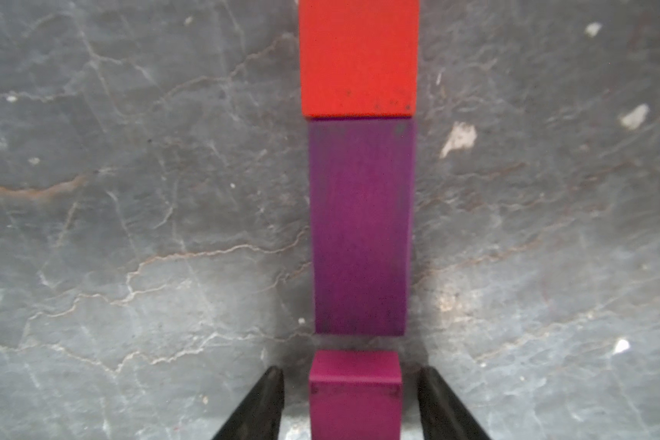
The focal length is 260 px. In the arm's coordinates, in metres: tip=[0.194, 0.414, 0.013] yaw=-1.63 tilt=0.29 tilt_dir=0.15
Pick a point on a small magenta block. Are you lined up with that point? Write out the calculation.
Small magenta block: at (355, 403)
Going straight down, the gripper lands at: (359, 378)
Offset right in the picture ≈ -0.001 m
Offset up in the picture ≈ 0.003 m
Picture right, in the arm's axes = (cos(yaw), sin(yaw)) = (cos(-1.63), sin(-1.63)) = (-0.059, -0.998)
Picture up, in the arm's axes = (-sin(yaw), cos(yaw)) = (0.998, -0.059)
Move = offset right × picture right + offset up × picture up = -0.001 × (-0.059, -0.998) + 0.003 × (0.998, -0.059) = (0.003, 0.001) m
Goal = tip + move = (0.194, 0.414) + (0.003, 0.001) = (0.197, 0.415) m
Length of the move = √(0.003² + 0.001²) = 0.003 m
Lined up (within 0.02 m)? 0.003 < 0.02, so yes
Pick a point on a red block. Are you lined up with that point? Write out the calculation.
Red block: at (358, 55)
Going straight down, the gripper lands at: (359, 378)
Offset right in the picture ≈ -0.001 m
Offset up in the picture ≈ 0.095 m
Picture right, in the arm's axes = (cos(yaw), sin(yaw)) = (cos(-1.63), sin(-1.63)) = (-0.059, -0.998)
Picture up, in the arm's axes = (-sin(yaw), cos(yaw)) = (0.998, -0.059)
Move = offset right × picture right + offset up × picture up = -0.001 × (-0.059, -0.998) + 0.095 × (0.998, -0.059) = (0.095, -0.005) m
Goal = tip + move = (0.194, 0.414) + (0.095, -0.005) = (0.289, 0.409) m
Length of the move = √(0.095² + (-0.005)²) = 0.095 m
Lined up (within 0.02 m)? 0.095 ≥ 0.02, so no
